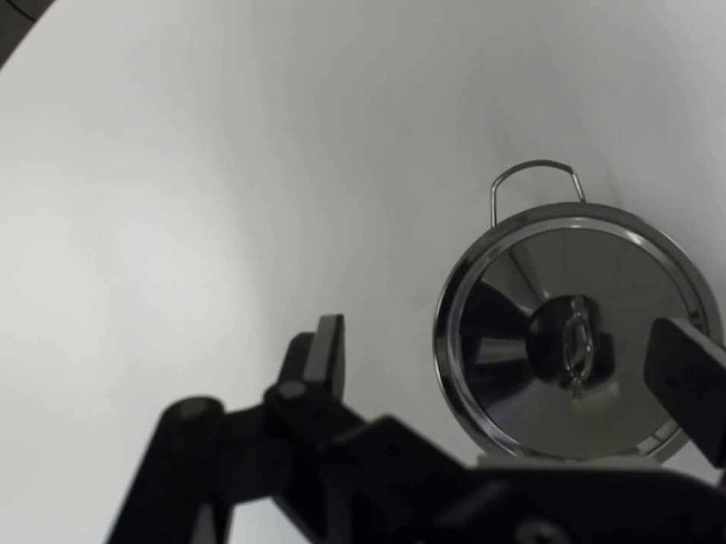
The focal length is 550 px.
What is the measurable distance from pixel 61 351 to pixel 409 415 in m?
0.18

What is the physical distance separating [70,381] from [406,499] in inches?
10.53

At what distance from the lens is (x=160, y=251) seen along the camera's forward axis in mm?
290

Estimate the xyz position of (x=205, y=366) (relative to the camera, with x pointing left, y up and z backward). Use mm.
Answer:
(80, -48, -286)

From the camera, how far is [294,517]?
4.42 inches

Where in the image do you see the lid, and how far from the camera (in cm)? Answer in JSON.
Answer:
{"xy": [574, 265], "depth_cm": 21.6}

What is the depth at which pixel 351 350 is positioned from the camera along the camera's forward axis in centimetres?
27.7

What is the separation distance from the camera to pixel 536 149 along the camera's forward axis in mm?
270

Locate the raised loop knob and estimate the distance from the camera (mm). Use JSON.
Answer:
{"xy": [577, 344], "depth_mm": 216}

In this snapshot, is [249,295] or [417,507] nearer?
[417,507]

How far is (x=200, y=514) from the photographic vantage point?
83 mm

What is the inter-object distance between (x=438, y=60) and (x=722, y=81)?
138 millimetres

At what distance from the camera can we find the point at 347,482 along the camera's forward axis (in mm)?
93

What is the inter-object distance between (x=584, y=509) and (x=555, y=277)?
0.14 m

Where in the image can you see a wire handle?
(538, 162)

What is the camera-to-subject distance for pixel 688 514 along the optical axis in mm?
84

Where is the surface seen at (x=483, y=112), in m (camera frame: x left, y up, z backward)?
(-0.060, 0.080, -0.274)

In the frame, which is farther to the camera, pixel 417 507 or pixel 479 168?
pixel 479 168

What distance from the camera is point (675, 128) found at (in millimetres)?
264

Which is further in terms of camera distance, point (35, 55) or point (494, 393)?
point (35, 55)
